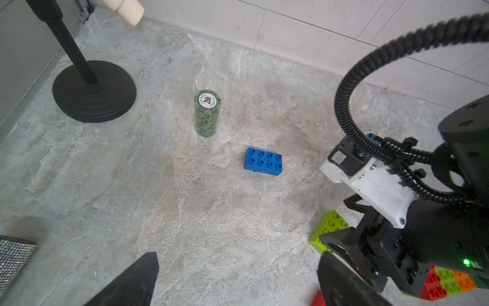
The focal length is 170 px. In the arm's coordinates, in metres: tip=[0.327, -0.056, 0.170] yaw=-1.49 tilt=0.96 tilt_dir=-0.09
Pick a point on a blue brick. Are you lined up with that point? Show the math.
Blue brick: at (263, 161)
Spot straight below the gripper: (211, 254)
Gap right in the image ≈ 0.074 m
Gap up in the image ≈ 0.125 m
Image right, in the arm's axes = (cos(yaw), sin(yaw)) = (cos(-1.49), sin(-1.49)) = (0.081, -0.997)
Image up, in the arm's axes = (-sin(yaw), cos(yaw)) = (0.997, 0.081)
Move = gap right · image right + gap up · image up = 0.074 · (0.081, -0.997) + 0.125 · (0.997, 0.081) = (0.131, -0.064) m
Target = tip + move = (0.327, -0.056) + (0.131, -0.064) = (0.458, -0.120) m
Distance to move = √(0.131² + (-0.064)²) = 0.146 m
Lined up (within 0.02 m)? 0.146 ≥ 0.02, so no
